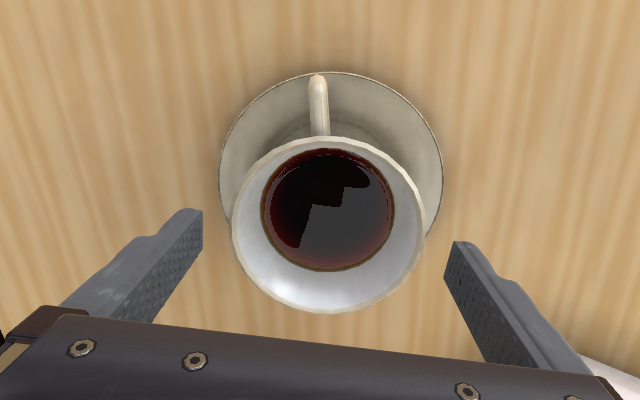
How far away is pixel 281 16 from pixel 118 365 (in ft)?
0.639

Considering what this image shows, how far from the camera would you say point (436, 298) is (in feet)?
0.880

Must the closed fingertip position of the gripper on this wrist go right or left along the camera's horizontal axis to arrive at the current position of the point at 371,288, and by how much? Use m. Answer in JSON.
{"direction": "right", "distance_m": 0.024}

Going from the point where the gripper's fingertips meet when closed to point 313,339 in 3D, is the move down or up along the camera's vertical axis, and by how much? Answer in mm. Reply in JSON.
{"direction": "down", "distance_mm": 91}

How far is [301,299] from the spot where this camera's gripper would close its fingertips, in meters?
0.043

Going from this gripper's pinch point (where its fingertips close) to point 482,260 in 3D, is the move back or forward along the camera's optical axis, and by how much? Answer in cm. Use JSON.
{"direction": "back", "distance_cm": 1.9}

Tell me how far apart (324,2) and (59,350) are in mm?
200

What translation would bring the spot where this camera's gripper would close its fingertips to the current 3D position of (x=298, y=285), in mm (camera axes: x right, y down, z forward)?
(-14, 26, 33)

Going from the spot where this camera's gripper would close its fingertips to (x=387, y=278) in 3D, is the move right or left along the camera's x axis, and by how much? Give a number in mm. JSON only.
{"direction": "right", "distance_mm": 32}

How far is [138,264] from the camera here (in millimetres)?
113

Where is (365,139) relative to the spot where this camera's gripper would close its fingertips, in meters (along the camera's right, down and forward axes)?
(0.026, -0.058, 0.060)

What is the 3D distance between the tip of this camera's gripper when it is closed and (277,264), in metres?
0.046

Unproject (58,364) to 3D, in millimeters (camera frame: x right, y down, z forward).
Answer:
(-45, 28, 62)

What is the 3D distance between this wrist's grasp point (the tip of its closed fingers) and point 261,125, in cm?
8.9

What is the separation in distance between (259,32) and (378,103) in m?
0.080

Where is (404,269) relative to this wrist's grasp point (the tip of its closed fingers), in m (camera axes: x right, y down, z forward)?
(0.039, 0.014, 0.014)

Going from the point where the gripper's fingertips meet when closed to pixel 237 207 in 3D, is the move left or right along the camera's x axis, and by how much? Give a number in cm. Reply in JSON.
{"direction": "left", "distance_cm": 4.1}

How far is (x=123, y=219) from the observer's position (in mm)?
254

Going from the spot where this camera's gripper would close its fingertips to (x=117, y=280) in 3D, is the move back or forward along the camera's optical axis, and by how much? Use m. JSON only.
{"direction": "back", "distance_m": 0.058}

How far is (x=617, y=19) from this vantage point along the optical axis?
0.199 meters
